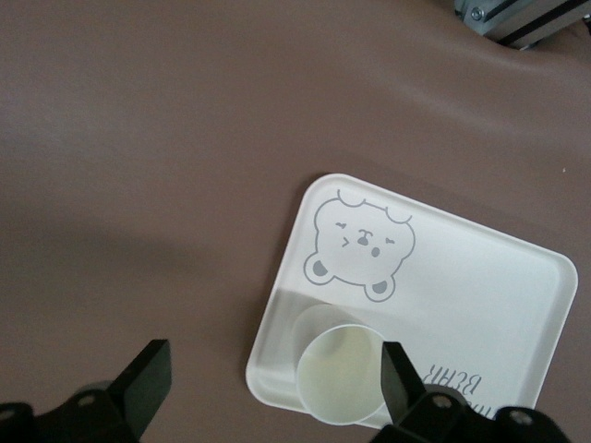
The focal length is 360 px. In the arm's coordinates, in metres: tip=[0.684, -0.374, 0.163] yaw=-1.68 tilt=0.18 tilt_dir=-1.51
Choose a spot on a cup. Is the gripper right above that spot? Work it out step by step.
Cup: at (337, 348)
Going straight down, the gripper lands at: (255, 284)
Gap right in the image ~ 0.075 m
Gap up in the image ~ -0.063 m
Image right, in the arm's axes = (cos(yaw), sin(yaw)) = (cos(-1.68), sin(-1.68)) = (-0.109, -0.994)
Image up, in the arm's axes = (-sin(yaw), cos(yaw)) = (0.994, -0.109)
Move = gap right * image right + gap up * image up = 0.075 * (-0.109, -0.994) + (-0.063) * (0.994, -0.109) = (-0.071, -0.068) m
New position = tip + move = (0.684, -0.374) + (-0.071, -0.068) = (0.613, -0.442) m
Distance to move = sqrt((-0.071)**2 + (-0.068)**2) = 0.098 m
Lined up (within 0.02 m)? 0.098 >= 0.02, so no
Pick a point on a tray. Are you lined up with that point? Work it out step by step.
Tray: at (475, 299)
Going straight down, the gripper lands at: (255, 284)
Gap right in the image ~ 0.222 m
Gap up in the image ~ -0.027 m
Image right, in the arm's axes = (cos(yaw), sin(yaw)) = (cos(-1.68), sin(-1.68)) = (-0.109, -0.994)
Image up, in the arm's axes = (-sin(yaw), cos(yaw)) = (0.994, -0.109)
Move = gap right * image right + gap up * image up = 0.222 * (-0.109, -0.994) + (-0.027) * (0.994, -0.109) = (-0.051, -0.218) m
New position = tip + move = (0.684, -0.374) + (-0.051, -0.218) = (0.633, -0.592) m
Distance to move = sqrt((-0.051)**2 + (-0.218)**2) = 0.224 m
Lined up (within 0.02 m)? 0.224 >= 0.02, so no
